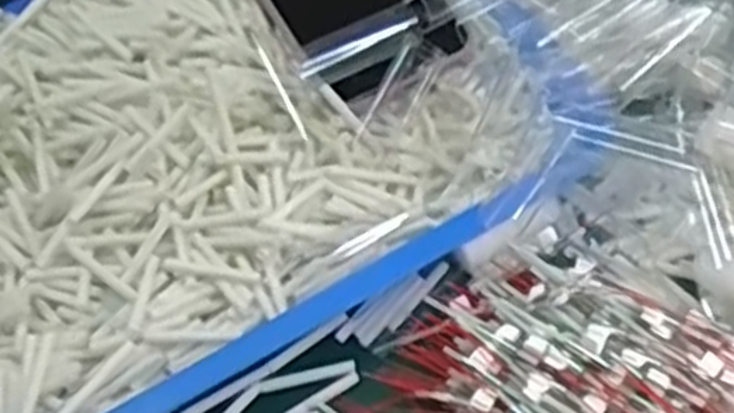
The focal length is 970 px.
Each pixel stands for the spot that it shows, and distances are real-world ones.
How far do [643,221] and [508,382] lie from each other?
4.39 inches

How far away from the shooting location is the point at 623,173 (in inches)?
16.94

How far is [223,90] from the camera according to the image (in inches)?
17.24

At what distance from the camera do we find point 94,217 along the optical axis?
0.44m

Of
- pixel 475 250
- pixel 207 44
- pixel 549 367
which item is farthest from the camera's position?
pixel 207 44

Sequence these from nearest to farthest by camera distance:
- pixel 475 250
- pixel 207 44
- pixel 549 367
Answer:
pixel 549 367 → pixel 475 250 → pixel 207 44

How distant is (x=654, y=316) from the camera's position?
1.183ft

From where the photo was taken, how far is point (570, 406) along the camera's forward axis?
0.35 meters

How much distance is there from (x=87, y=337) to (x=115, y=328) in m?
0.01

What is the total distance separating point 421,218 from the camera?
0.43 m

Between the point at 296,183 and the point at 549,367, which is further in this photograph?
the point at 296,183

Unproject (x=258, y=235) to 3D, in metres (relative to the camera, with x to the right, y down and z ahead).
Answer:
(-0.045, 0.012, 0.416)

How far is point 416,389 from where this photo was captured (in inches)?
15.54

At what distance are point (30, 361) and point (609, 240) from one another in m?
0.25

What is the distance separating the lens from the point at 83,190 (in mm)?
436

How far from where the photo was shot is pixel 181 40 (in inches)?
18.12

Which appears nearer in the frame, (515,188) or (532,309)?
(532,309)

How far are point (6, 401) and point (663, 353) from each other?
0.848ft

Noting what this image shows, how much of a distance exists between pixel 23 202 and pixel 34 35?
8.5cm

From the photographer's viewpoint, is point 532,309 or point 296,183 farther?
point 296,183

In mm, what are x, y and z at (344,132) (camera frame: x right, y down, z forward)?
(-9, -33, 442)

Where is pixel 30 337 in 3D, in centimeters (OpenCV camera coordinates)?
(-13.7, 5.4, 41.1)

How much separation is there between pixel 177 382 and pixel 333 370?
64mm
